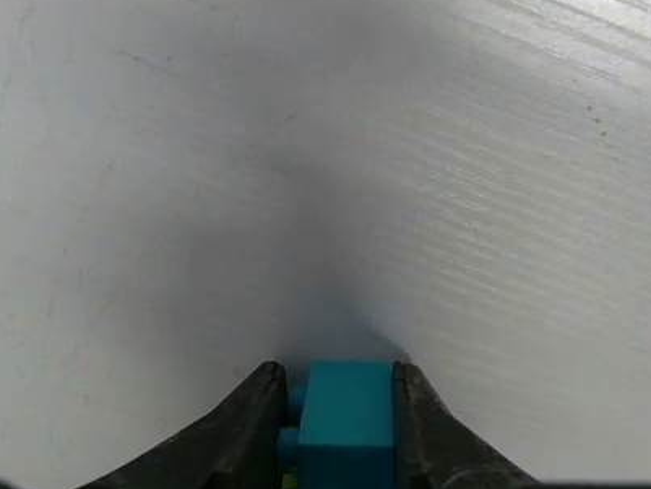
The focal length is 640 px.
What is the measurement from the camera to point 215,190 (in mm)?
136

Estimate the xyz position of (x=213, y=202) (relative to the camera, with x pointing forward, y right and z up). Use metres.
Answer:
(0.137, -0.023, 0.009)

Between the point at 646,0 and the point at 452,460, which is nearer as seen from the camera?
the point at 452,460

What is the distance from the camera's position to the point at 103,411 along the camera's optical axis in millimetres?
159

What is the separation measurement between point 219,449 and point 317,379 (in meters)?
0.048

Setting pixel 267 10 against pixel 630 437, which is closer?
pixel 267 10

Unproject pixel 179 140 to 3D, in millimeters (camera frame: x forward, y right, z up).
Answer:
(133, -29, 21)

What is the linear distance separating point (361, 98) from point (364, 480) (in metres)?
0.073

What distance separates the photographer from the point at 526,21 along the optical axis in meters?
0.119

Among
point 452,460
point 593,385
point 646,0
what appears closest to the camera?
point 452,460

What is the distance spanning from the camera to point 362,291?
0.141 meters

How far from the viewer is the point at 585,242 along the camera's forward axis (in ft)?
0.433

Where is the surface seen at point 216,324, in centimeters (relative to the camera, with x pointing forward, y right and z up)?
(14.7, -2.5, -1.8)

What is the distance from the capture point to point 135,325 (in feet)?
0.491

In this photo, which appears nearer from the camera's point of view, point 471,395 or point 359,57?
point 359,57

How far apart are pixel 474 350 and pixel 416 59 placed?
0.064m

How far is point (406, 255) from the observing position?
13.7cm

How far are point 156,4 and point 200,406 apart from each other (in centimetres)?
9.0

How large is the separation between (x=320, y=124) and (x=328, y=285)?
0.035m

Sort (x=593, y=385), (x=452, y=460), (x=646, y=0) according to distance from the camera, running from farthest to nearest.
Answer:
(x=593, y=385), (x=646, y=0), (x=452, y=460)

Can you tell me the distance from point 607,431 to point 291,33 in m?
0.115

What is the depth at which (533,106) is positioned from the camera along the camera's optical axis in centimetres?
12.4

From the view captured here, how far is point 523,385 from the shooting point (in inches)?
5.72
